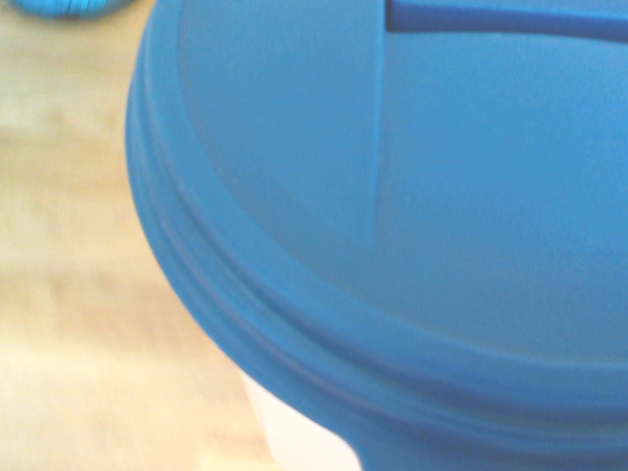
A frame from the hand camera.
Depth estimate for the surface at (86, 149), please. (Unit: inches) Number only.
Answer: 15.7
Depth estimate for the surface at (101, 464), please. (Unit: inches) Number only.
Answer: 12.5
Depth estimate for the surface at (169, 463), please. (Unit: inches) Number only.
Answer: 12.6
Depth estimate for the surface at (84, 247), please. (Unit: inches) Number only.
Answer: 14.5
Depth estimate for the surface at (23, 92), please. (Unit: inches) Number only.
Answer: 16.4
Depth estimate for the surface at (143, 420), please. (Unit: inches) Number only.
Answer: 12.9
